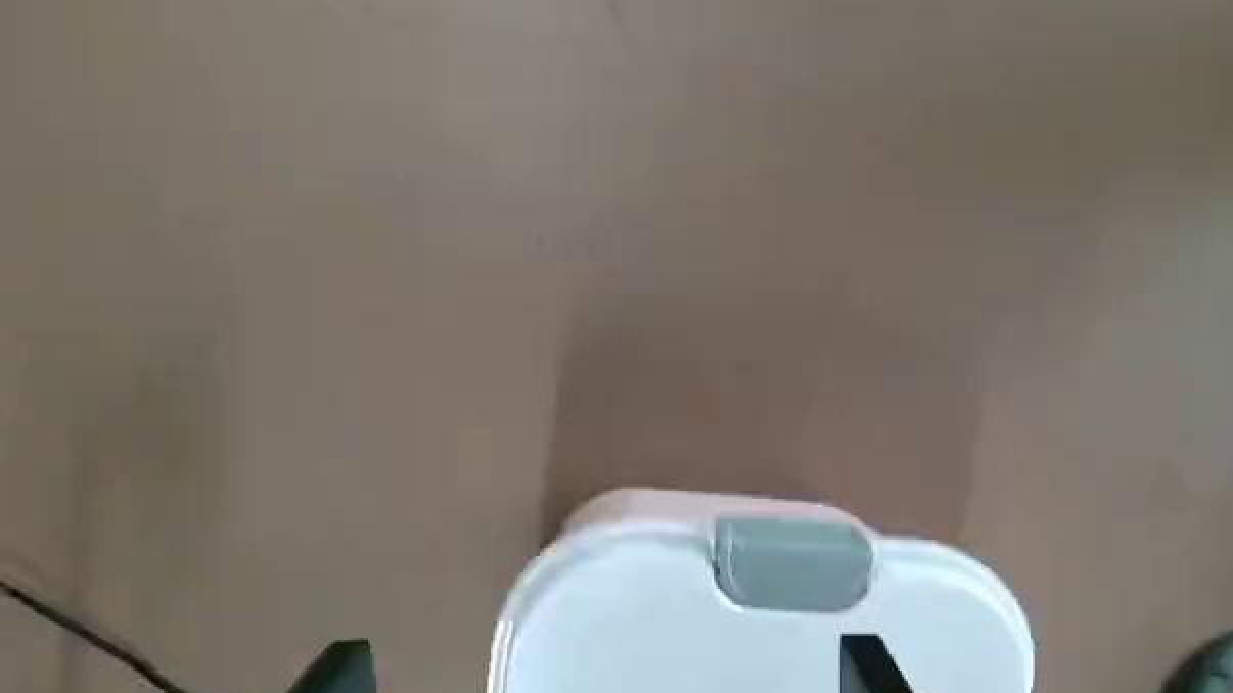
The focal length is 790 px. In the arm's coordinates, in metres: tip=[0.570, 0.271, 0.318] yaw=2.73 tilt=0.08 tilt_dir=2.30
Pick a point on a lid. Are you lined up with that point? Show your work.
Lid: at (655, 689)
Where the gripper would land: (605, 378)
Offset right in the picture ≈ 0.017 m
Offset up in the picture ≈ -0.103 m
Picture right, in the arm's axes = (cos(yaw), sin(yaw)) = (cos(2.73), sin(2.73)) = (-0.916, 0.400)
Picture up, in the arm's axes = (-sin(yaw), cos(yaw)) = (-0.400, -0.916)
Move = offset right × picture right + offset up × picture up = 0.017 × (-0.916, 0.400) + (-0.103) × (-0.400, -0.916) = (0.026, 0.101) m
Target = tip + move = (0.570, 0.271) + (0.026, 0.101) = (0.596, 0.372) m
Distance to move = √(0.026² + 0.101²) = 0.104 m
Lined up (within 0.02 m)? 0.104 ≥ 0.02, so no
